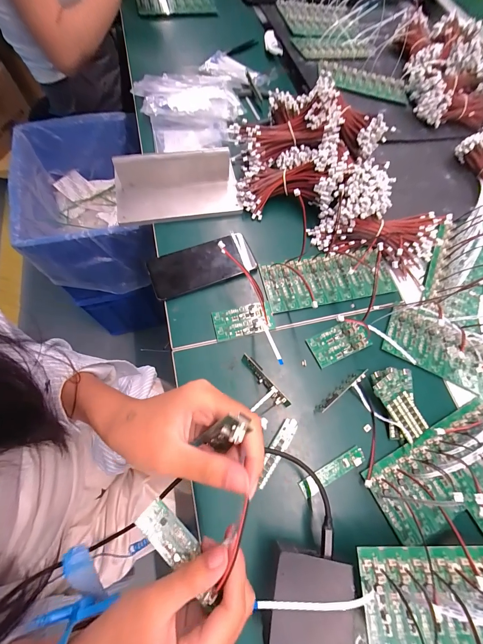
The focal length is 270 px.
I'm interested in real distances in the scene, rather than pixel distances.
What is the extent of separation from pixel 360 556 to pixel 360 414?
144mm

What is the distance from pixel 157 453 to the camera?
169mm

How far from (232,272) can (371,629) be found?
38.8cm

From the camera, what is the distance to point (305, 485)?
31.1cm

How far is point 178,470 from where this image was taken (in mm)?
165

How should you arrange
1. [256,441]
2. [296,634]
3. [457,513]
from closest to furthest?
[256,441]
[296,634]
[457,513]

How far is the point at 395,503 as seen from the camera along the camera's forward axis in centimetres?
30.4

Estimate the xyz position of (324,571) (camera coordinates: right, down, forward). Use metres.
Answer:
(0.075, 0.226, 0.248)

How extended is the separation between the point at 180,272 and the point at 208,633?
1.157 feet

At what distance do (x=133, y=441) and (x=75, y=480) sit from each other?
28.1cm

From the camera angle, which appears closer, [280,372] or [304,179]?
[280,372]

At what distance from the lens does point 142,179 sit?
1.408 ft

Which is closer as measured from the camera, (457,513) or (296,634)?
(296,634)

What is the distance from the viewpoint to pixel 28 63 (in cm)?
66.0

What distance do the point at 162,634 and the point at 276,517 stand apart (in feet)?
0.539

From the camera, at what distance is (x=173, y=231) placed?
0.451 metres

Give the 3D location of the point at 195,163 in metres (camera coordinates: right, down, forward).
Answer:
(-0.073, -0.249, 0.429)

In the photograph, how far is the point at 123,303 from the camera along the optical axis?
2.832 feet

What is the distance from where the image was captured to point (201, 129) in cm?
50.6

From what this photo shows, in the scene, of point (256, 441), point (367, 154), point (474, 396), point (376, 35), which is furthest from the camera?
point (376, 35)

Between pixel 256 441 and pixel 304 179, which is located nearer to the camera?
pixel 256 441

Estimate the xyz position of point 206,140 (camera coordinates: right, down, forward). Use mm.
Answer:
(-65, -337, 507)

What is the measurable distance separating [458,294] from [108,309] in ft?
2.899
